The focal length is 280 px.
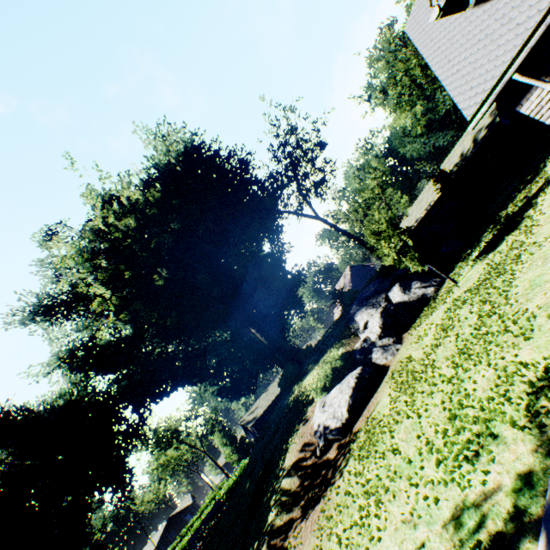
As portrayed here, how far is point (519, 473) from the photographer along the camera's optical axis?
352 cm

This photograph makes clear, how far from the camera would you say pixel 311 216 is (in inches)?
1130

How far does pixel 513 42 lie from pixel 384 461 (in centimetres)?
991

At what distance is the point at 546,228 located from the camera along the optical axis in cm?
826

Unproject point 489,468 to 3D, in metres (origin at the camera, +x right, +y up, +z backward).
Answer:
(3.11, -2.81, -3.99)

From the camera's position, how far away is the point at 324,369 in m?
14.8

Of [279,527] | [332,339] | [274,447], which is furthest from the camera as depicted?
[332,339]

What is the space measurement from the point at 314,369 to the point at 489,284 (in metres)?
11.8

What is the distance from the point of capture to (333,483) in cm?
866

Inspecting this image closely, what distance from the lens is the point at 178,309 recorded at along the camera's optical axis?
2892cm

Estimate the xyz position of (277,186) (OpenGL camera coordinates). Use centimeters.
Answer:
(27, 1103, -3409)

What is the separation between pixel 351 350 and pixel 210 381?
112ft

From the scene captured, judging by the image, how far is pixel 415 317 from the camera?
14594mm

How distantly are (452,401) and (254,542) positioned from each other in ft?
31.7

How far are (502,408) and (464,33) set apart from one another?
364 inches

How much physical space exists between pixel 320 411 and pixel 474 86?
41.9 ft

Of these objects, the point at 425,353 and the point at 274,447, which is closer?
the point at 425,353

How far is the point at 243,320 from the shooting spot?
27078 mm

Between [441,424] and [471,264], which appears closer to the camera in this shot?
[441,424]

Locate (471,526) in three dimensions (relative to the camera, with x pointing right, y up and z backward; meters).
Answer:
(2.56, -3.27, -3.58)

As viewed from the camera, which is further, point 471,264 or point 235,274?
point 235,274

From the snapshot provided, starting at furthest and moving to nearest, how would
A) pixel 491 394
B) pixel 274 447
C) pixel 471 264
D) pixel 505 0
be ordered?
pixel 274 447 → pixel 471 264 → pixel 505 0 → pixel 491 394

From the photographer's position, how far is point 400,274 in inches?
706
